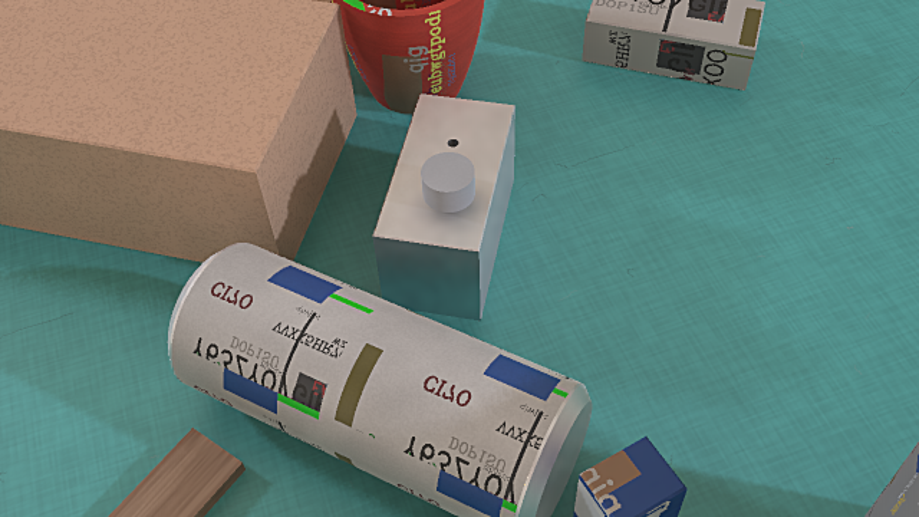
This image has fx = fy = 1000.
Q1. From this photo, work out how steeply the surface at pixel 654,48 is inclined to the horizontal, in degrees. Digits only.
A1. 90

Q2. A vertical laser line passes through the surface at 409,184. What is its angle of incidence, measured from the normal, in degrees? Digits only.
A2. 0

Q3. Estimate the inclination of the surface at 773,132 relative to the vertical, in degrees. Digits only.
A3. 90

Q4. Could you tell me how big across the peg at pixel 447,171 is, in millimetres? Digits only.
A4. 19

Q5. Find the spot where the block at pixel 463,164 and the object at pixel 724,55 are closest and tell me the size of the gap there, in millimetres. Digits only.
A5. 79

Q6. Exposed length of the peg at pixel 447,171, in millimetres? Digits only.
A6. 11

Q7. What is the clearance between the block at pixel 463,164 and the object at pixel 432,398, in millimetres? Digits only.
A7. 17

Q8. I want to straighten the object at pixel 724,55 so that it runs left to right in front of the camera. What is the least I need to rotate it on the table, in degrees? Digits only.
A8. 17

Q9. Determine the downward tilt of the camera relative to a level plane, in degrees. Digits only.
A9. 53

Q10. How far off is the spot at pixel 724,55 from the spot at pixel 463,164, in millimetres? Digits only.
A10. 150

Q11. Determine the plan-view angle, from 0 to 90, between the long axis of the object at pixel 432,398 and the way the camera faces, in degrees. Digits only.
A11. 60

